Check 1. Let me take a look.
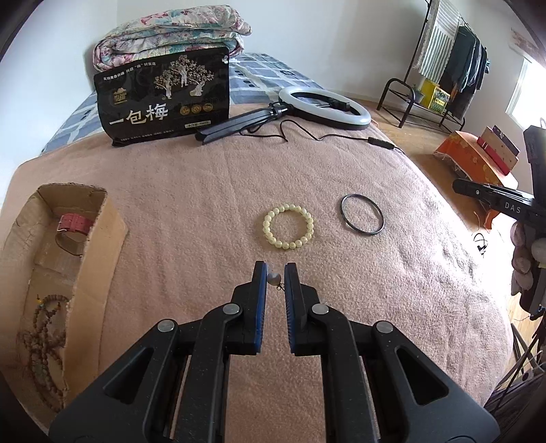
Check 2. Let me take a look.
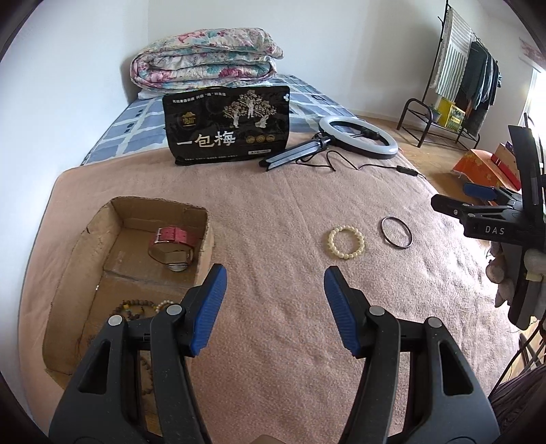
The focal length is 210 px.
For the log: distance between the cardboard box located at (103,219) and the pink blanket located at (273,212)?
approximately 26.3 cm

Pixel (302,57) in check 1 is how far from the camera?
approximately 129.3 cm

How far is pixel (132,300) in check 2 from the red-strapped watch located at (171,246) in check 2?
approximately 9.4 cm

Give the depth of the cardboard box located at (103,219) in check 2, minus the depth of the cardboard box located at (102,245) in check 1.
7.6 cm

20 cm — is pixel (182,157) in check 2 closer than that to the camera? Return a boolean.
false

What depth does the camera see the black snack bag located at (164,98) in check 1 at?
approximately 27.3 cm

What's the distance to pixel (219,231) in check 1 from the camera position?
approximately 22.5 cm

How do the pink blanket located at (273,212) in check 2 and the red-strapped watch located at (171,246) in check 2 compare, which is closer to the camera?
the red-strapped watch

